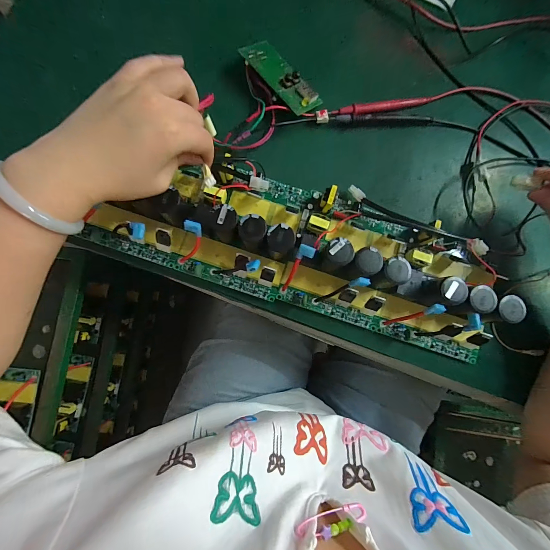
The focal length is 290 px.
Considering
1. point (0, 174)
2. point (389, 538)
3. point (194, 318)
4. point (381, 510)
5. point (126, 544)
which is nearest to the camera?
point (126, 544)

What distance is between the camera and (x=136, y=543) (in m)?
0.159

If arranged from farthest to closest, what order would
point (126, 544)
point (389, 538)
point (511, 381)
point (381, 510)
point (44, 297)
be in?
point (44, 297), point (511, 381), point (381, 510), point (389, 538), point (126, 544)

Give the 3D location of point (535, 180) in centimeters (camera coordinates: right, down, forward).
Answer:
(26.1, -9.5, 29.0)

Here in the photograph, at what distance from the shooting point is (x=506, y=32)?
0.401m

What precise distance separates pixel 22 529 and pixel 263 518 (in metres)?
0.144

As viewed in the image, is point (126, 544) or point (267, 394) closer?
point (126, 544)

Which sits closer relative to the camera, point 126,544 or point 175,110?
point 126,544

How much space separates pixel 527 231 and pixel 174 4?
0.532m

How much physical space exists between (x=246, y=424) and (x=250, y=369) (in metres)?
0.208

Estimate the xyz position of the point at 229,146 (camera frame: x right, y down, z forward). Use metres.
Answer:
(-0.053, -0.153, 0.345)

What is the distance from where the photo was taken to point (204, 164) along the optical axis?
0.285 metres

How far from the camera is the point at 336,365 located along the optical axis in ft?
1.697

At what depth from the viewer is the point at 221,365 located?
471 mm

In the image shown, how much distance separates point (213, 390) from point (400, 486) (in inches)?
11.57

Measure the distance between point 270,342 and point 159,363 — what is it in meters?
0.633

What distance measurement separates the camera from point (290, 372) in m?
0.492

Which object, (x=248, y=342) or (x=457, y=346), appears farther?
(x=248, y=342)

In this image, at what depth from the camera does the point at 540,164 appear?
14.42 inches

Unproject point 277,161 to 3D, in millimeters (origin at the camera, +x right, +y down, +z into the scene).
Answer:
(3, -142, 363)

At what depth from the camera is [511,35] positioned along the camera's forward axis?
399 mm

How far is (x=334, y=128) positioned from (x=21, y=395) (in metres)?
0.568

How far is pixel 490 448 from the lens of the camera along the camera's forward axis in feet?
1.856
